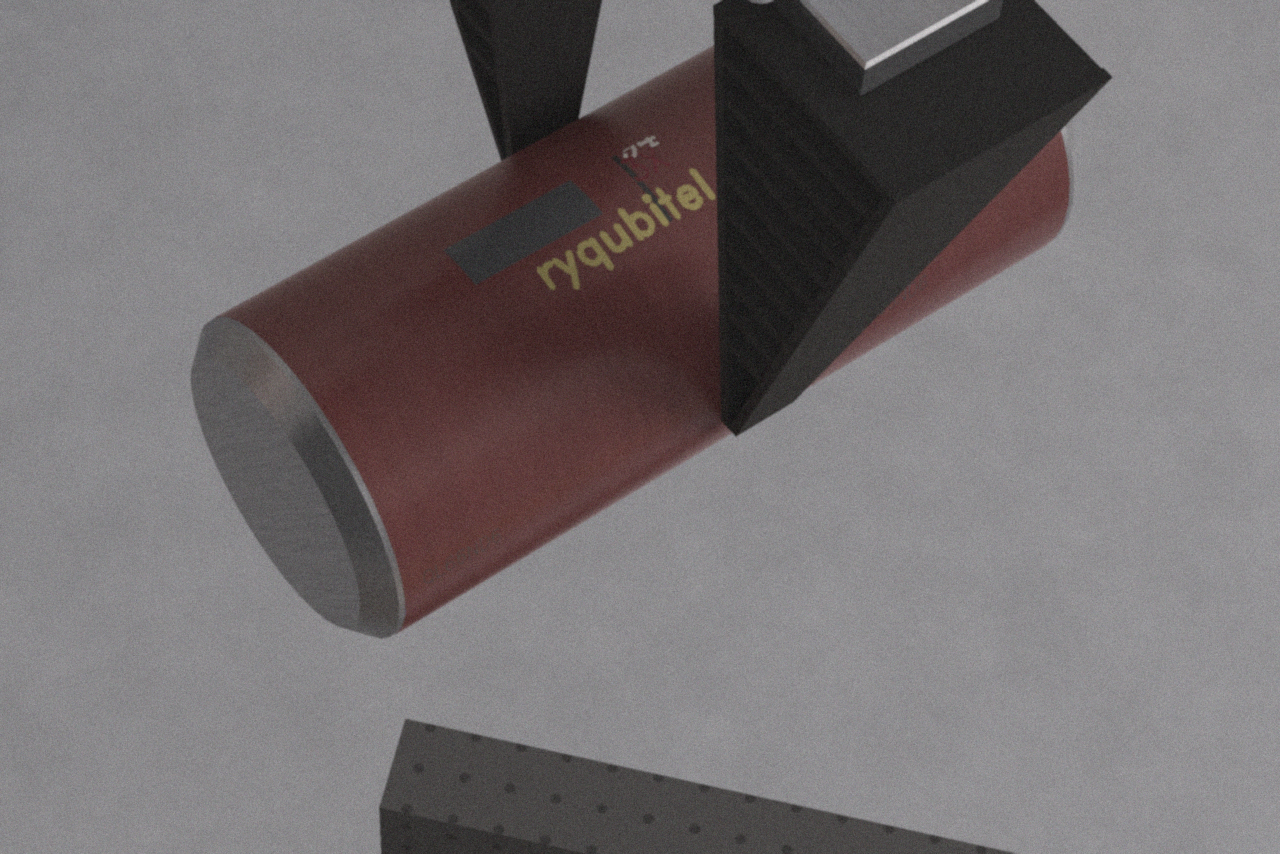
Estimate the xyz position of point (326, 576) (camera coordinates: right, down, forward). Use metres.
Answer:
(-0.045, 0.022, 0.488)

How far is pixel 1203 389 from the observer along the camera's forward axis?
6.911ft

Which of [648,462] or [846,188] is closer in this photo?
[846,188]

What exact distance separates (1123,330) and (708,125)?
5.436 feet

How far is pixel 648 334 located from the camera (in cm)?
48.5

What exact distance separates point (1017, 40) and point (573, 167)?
101mm

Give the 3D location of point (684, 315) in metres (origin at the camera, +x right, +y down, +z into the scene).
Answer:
(0.006, -0.016, 0.488)

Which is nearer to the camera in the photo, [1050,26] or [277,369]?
[1050,26]

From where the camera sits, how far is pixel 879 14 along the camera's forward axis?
40.3 centimetres

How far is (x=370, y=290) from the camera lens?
18.87 inches

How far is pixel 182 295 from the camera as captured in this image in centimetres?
210.9

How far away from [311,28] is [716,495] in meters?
0.442

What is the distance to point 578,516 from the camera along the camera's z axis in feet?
1.626

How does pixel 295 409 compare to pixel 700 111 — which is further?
pixel 700 111

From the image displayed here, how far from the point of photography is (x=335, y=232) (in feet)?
7.024

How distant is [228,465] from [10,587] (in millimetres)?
1521

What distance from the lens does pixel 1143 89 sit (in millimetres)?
2234

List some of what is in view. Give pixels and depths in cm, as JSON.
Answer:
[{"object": "can", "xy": [516, 355], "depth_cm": 47.7}]
